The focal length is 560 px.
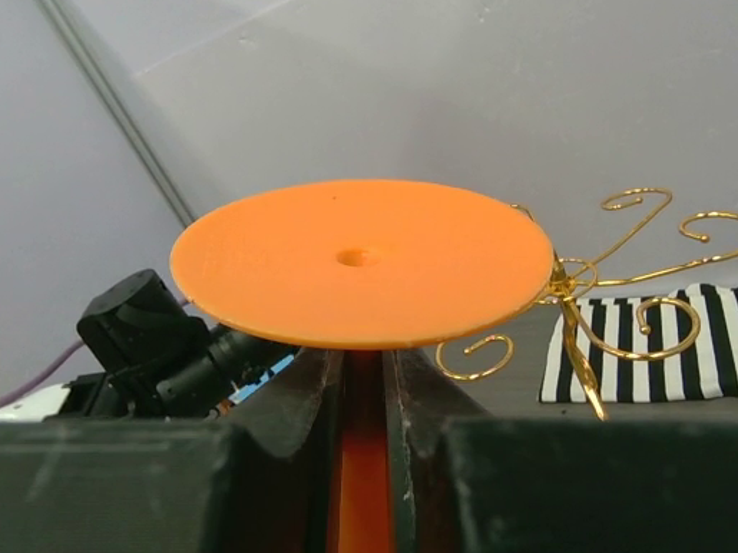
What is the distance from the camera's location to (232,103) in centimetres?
99.8

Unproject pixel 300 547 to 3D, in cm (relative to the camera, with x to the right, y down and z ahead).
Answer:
(-0.8, 3.1, 6.5)

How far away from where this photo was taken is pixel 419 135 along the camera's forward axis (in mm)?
879

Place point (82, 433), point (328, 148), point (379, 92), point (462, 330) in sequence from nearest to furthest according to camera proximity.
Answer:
1. point (82, 433)
2. point (462, 330)
3. point (379, 92)
4. point (328, 148)

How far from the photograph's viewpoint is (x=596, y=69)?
710 millimetres

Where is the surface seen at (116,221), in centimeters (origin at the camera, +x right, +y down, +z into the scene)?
(-49.4, -10.9, 110.0)

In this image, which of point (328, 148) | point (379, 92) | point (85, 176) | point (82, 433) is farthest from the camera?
point (85, 176)

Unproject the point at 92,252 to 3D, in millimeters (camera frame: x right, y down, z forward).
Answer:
(-520, -45, 1054)

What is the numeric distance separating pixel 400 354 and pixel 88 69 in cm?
116.6

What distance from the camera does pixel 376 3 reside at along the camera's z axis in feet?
2.561

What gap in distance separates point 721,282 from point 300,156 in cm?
70.2

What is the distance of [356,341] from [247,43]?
3.062 ft

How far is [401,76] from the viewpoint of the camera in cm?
83.2

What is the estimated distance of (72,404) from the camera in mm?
454

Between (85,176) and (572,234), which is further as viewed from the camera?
(85,176)

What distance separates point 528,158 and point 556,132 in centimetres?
5.8

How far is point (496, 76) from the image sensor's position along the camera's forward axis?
77.1 centimetres

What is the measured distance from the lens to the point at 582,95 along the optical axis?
2.417 feet

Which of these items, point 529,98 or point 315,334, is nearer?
point 315,334

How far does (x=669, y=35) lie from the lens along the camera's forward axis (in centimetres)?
65.3

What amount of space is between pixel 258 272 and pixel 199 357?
0.377 meters

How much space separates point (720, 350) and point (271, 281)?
2.452 feet

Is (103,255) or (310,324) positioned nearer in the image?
(310,324)
